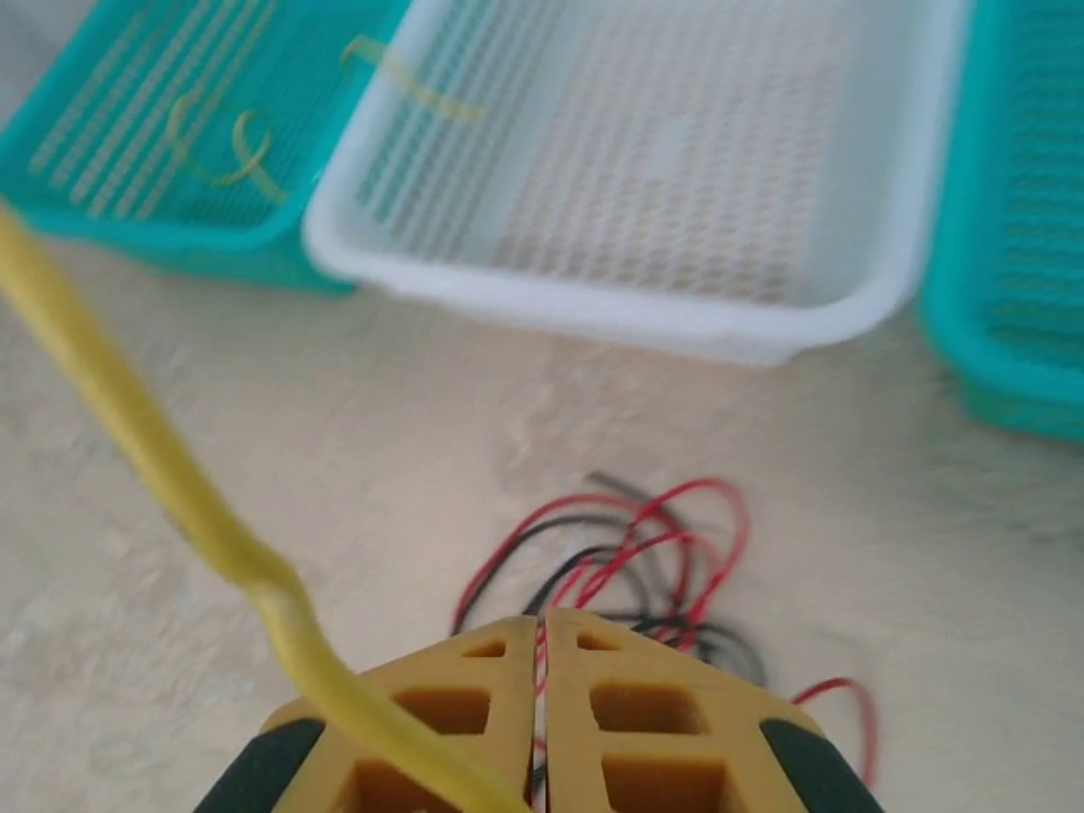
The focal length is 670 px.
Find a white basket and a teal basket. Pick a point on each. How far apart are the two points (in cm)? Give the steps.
White basket: pixel (686, 176), depth ≈ 39.3 cm
Teal basket: pixel (1003, 297), depth ≈ 31.8 cm
Difference across the image ≈ 15.9 cm
Depth difference = 39.3 - 31.8 = 7.5 cm
Distance = √(difference across the image² + depth difference²) = √(15.9² + 7.5²) = 17.6 cm
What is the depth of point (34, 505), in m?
0.431
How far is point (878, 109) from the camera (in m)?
0.312
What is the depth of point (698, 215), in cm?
38.1
